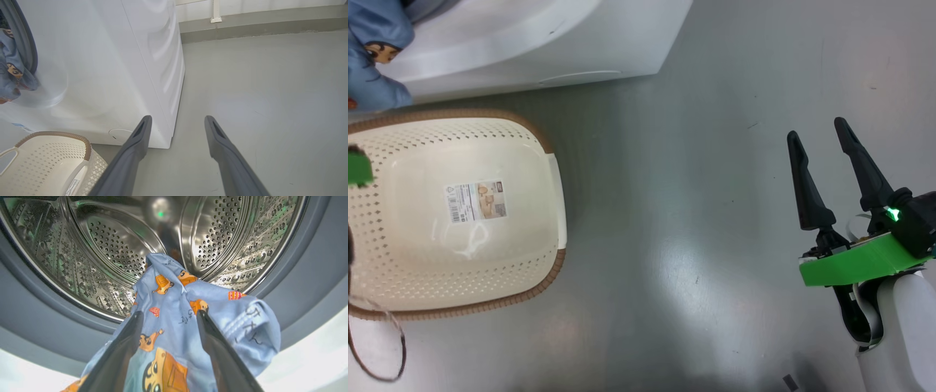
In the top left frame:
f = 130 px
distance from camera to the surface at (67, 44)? about 6.7 inches
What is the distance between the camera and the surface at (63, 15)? about 5.6 inches
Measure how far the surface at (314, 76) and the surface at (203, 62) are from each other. about 17.1 inches
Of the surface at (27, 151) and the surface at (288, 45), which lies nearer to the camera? the surface at (27, 151)
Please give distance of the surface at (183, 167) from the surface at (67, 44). about 14.2 inches
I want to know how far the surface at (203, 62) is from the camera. about 26.5 inches
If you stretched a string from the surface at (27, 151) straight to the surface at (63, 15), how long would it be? about 18.5 inches
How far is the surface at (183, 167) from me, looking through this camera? about 14.0 inches
